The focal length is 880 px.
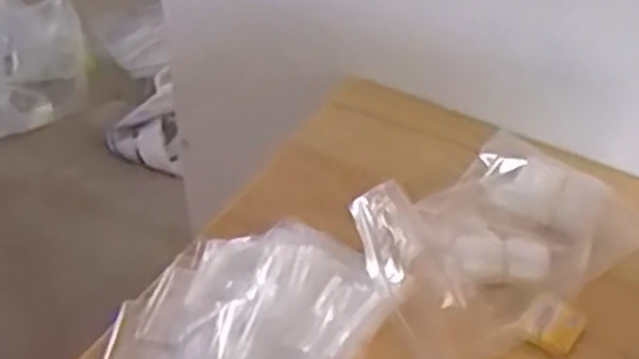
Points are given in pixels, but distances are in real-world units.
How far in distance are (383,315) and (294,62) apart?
62.0 centimetres

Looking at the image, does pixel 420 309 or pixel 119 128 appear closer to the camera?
pixel 420 309

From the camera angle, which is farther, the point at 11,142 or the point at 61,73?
the point at 61,73

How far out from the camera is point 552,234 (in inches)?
29.94

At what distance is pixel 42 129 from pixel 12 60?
0.566ft

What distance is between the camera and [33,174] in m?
1.737

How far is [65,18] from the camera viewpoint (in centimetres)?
181.7

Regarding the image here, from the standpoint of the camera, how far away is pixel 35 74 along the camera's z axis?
1.870 m

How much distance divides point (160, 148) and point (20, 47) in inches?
14.66

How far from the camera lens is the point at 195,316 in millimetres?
710

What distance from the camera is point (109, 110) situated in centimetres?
182.6

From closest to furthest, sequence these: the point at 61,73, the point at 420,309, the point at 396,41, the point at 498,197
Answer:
1. the point at 420,309
2. the point at 498,197
3. the point at 396,41
4. the point at 61,73

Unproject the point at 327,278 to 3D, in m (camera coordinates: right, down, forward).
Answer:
(0.007, 0.080, 0.714)

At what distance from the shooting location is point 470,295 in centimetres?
70.6

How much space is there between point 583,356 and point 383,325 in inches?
6.29

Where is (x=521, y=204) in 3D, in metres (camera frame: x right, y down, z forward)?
(0.180, 0.022, 0.777)

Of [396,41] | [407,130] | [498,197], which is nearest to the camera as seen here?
[498,197]

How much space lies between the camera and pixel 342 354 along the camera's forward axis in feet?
2.202

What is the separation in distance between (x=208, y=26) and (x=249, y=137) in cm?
19.1

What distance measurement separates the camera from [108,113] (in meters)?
1.831

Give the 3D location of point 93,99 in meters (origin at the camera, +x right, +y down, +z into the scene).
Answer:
(-0.456, -0.162, 1.818)

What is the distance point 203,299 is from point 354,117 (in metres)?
0.278

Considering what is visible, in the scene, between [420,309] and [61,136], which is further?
[61,136]
